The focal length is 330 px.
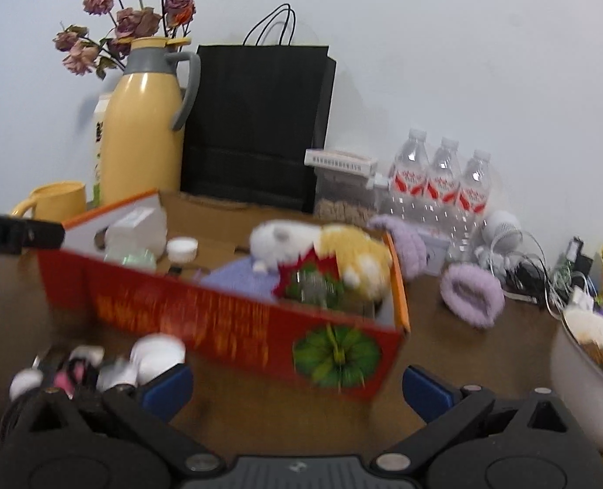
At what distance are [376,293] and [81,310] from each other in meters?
0.27

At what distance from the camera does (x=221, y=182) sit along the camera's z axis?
56.8 centimetres

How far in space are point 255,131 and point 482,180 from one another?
1.354ft

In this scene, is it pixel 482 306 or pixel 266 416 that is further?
pixel 482 306

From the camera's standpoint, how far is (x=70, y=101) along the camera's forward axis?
28.15 inches

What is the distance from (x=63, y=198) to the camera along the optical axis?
1.235 ft

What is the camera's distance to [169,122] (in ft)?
1.45

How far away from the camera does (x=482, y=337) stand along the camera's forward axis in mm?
337

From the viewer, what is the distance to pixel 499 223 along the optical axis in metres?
0.52

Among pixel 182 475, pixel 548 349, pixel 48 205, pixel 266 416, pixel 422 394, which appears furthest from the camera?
pixel 48 205

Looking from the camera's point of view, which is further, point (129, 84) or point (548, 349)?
point (129, 84)

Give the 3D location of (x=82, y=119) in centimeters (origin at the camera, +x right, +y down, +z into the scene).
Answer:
(-61.2, -38.0, 72.2)

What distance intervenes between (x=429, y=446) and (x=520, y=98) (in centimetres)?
68.3

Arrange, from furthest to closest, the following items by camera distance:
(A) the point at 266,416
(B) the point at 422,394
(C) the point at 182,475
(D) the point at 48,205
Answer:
(D) the point at 48,205, (A) the point at 266,416, (B) the point at 422,394, (C) the point at 182,475

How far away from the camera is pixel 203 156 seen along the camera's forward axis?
22.29 inches

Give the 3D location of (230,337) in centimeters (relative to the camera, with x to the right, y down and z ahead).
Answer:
(-5.0, 6.4, 21.7)

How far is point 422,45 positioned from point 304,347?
596mm

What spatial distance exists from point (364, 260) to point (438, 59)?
49.4 centimetres

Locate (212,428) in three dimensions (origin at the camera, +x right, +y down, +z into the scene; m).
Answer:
(-0.057, 0.115, 0.177)

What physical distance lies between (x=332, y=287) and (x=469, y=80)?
1.748ft

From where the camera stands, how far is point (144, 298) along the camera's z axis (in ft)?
0.72

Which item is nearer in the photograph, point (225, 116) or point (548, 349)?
point (548, 349)

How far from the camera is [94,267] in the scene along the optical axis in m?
0.22
